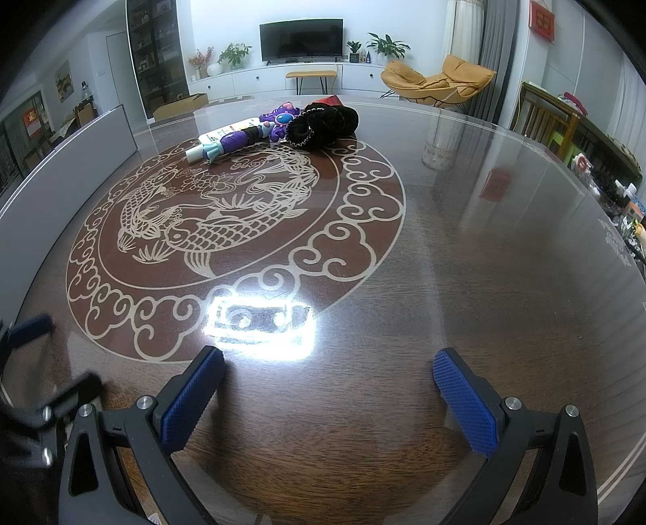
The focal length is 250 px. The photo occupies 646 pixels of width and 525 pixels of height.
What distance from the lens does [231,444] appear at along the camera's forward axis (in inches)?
3.41

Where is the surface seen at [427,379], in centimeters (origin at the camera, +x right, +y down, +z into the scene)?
(4.8, 4.9, 10.5)

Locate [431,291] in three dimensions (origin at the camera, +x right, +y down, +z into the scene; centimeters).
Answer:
(6.0, 0.8, 13.4)

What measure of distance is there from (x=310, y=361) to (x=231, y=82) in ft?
10.00

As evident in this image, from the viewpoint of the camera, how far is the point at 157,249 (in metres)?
0.15

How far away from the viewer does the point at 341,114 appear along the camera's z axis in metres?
0.22

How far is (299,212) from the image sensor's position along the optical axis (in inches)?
6.83

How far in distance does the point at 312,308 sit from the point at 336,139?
0.702 ft

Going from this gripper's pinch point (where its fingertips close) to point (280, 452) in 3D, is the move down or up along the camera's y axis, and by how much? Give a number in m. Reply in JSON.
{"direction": "down", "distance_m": 0.039}

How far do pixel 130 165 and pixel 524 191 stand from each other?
1.792ft

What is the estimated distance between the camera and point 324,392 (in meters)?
0.10

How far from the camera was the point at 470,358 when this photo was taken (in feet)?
0.36

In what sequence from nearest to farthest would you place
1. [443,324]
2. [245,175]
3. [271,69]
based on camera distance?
[443,324], [245,175], [271,69]

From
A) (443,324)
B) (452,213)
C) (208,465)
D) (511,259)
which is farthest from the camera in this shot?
(452,213)

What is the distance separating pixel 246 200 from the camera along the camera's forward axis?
18.4cm

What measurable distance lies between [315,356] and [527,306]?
0.465ft

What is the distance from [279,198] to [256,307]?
3.76 inches

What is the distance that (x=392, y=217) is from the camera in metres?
0.17

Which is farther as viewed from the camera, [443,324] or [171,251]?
[171,251]

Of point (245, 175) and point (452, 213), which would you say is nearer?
point (452, 213)

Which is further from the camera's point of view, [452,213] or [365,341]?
[452,213]

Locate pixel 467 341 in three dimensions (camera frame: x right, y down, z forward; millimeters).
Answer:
(76, 34, 116)

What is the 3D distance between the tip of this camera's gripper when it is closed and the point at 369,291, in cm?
3.7

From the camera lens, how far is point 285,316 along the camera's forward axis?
0.13 m

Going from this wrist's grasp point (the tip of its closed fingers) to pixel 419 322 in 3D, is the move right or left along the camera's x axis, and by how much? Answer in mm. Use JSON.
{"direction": "right", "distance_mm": 48}

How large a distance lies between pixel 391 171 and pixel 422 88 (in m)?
1.67

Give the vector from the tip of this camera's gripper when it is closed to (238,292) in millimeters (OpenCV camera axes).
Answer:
(-51, -28, 5)
